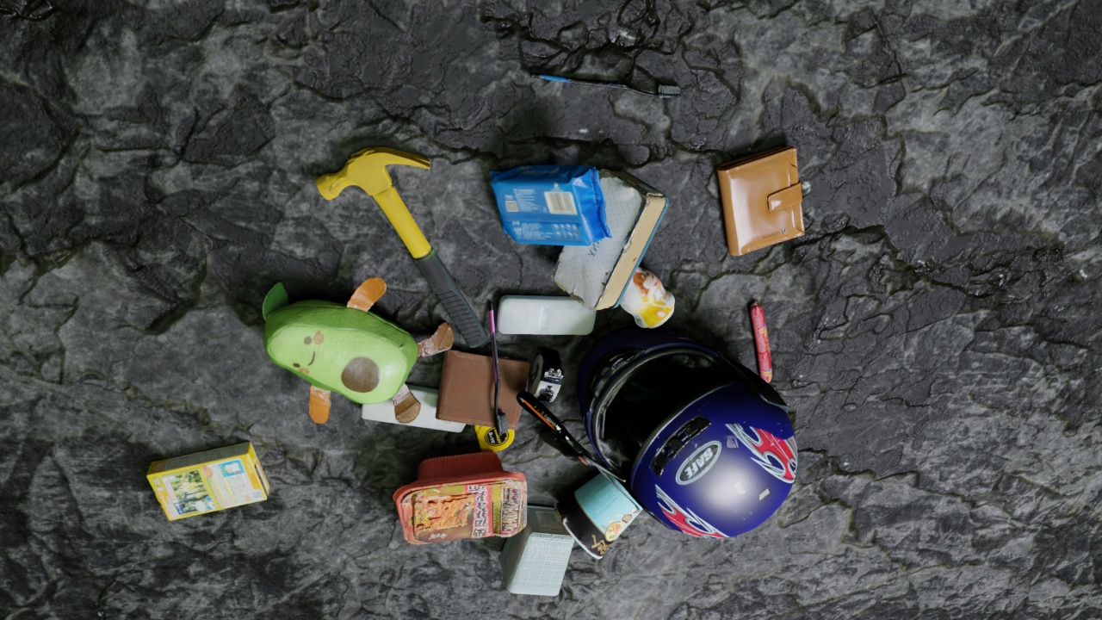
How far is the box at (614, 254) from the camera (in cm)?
99.9
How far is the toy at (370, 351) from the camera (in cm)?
101.6
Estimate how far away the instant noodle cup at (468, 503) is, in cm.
115.4
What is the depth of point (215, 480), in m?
1.09
